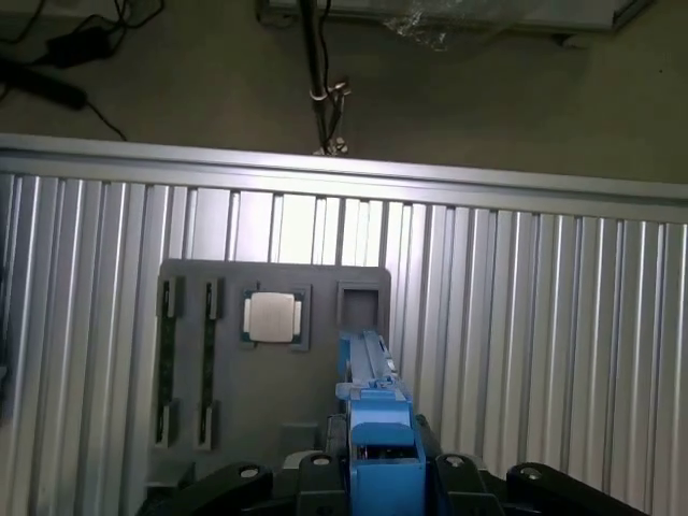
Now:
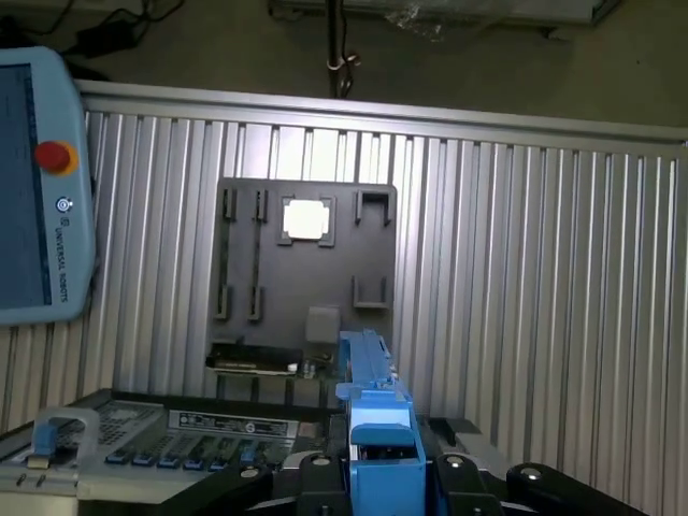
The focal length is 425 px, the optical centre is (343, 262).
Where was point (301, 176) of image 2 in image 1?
[268, 256]
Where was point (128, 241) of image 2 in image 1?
[48, 339]
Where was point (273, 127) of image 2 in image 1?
[232, 191]
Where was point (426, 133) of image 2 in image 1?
[428, 199]
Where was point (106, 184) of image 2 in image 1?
[19, 267]
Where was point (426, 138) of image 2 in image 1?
[428, 205]
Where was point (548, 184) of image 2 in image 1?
[585, 263]
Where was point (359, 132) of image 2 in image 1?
[342, 198]
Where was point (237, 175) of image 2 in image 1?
[186, 256]
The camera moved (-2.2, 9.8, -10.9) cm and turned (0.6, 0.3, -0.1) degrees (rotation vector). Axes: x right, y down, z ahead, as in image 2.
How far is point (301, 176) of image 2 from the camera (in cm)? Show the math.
Match in image 1: (268, 256)
Lens distortion: small
Without the rotation = (268, 256) rotated by (-0.6, -0.3, 0.1) degrees = (266, 260)
Shift in y = 260 - 176 = 84 px
Pixels from centre = 260 - 262 = -2 px
Depth = (focal length * move down - pixels from centre * move ahead) / shift = (425 * 9.8 - (-2) * (-10.9)) / 84 = (4165 - 21.8) / 84 = 4143.2 / 84 = 49.3 cm
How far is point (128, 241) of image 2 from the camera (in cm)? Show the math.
Match in image 1: (48, 339)
Lens distortion: small
Without the rotation = (48, 339) rotated by (-0.6, -0.3, 0.1) degrees = (44, 343)
Shift in y = 343 - 241 = 102 px
Pixels from centre = 343 - 262 = 81 px
Depth = (focal length * move down - pixels from centre * move ahead) / shift = (425 * 9.8 - 81 * (-10.9)) / 102 = (4165 - (-882.9)) / 102 = 5047.9 / 102 = 49.5 cm
